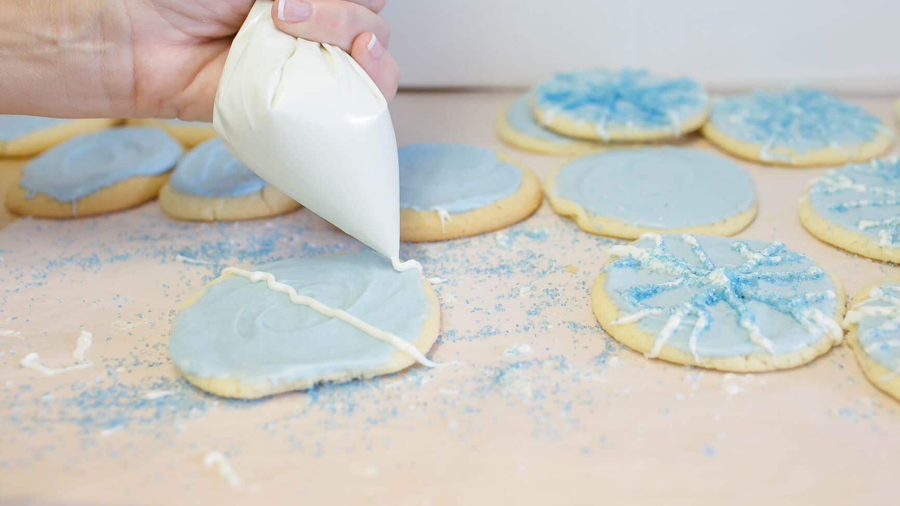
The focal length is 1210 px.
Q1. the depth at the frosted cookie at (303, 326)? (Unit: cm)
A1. around 37.7 cm

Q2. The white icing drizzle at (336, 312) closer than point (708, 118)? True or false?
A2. true

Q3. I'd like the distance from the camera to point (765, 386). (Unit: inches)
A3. around 14.2 in

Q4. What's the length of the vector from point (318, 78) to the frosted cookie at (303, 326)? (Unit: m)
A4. around 0.079 m

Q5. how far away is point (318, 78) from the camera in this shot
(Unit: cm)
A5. around 38.8 cm

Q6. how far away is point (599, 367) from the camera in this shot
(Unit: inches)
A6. around 14.6 in

